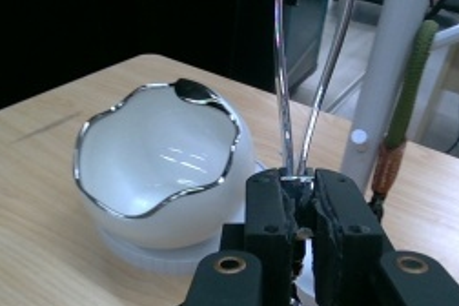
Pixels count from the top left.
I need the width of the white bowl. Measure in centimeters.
approximately 12.2 centimeters
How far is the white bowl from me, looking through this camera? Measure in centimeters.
approximately 34.3 centimeters
